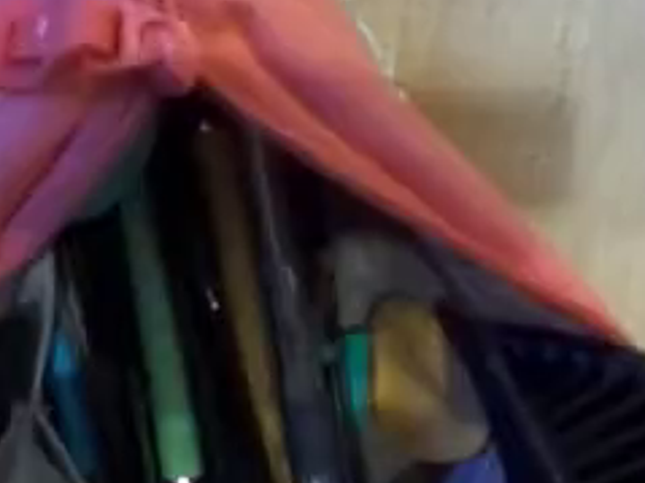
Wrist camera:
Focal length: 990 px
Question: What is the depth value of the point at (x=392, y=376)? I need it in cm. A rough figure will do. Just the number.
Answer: 23

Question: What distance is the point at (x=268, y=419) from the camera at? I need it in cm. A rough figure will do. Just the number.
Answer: 23

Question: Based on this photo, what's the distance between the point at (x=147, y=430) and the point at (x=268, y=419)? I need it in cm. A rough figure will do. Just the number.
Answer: 3

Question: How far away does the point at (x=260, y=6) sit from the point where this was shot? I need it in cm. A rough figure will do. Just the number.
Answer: 19

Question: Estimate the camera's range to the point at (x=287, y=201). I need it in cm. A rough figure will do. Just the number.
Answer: 22

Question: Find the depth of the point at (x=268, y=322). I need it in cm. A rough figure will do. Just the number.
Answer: 23

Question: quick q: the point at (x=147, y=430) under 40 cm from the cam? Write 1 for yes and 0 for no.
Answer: 1

